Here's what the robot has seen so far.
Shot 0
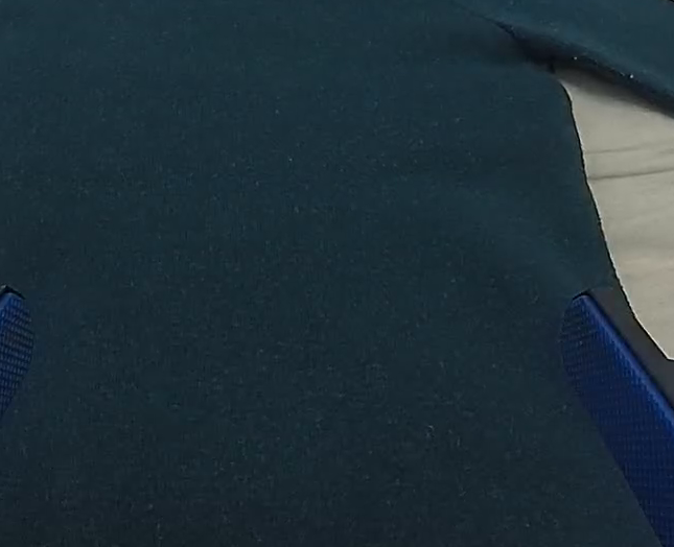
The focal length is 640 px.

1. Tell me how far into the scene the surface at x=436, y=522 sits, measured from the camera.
About 22.0 cm
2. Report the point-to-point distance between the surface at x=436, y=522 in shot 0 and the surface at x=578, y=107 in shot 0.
About 23.6 cm
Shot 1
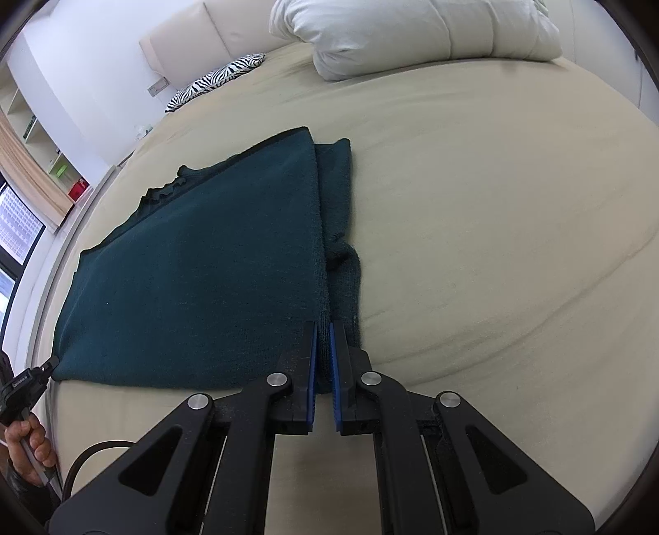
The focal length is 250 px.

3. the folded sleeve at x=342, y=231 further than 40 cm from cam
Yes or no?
No
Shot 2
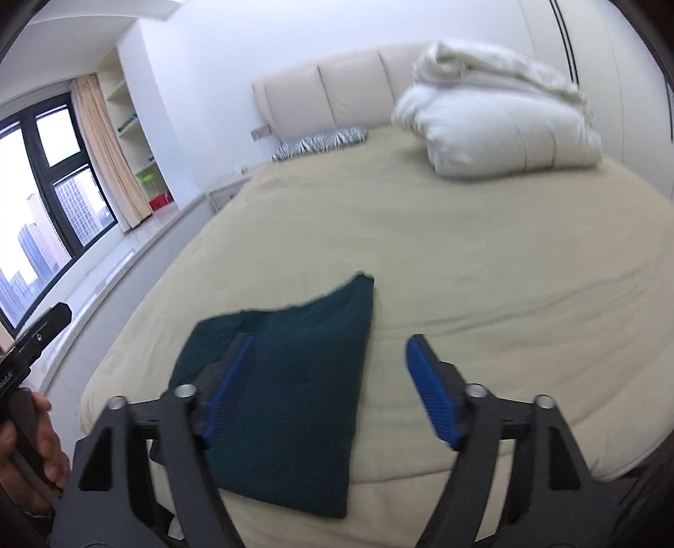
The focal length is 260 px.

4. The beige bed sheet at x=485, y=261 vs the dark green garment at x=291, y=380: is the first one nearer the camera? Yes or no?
No
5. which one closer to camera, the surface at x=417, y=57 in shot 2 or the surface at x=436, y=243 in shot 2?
The surface at x=436, y=243 in shot 2
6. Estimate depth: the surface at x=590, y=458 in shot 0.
About 23.5 cm
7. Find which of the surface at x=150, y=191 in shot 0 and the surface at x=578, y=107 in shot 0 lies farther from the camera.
The surface at x=578, y=107 in shot 0
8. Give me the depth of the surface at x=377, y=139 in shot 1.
About 22.8 cm
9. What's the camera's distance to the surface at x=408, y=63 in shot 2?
About 107.7 cm
